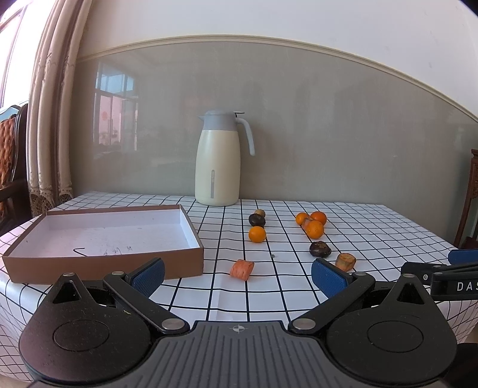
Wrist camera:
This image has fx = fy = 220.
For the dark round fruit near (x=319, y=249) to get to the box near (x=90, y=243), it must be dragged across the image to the left.
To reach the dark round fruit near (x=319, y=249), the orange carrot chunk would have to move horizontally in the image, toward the right.
